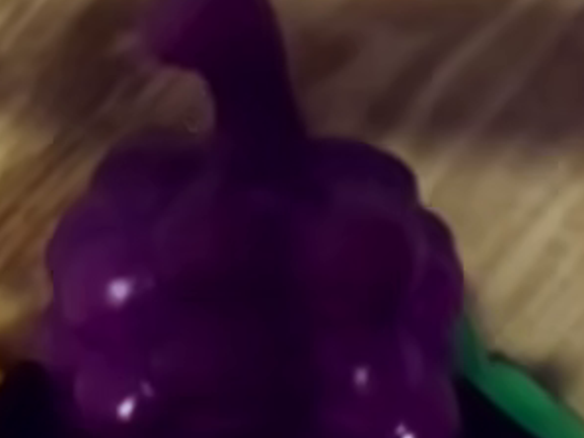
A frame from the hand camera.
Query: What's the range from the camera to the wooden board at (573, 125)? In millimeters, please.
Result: About 170 millimeters.
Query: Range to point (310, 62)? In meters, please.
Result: About 0.173 meters.
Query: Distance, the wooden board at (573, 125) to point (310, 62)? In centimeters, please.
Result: About 6.4 centimeters.
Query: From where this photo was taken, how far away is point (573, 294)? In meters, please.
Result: About 0.186 meters.
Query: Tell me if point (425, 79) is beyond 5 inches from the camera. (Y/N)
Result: Y.
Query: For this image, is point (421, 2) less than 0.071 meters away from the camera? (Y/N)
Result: N.
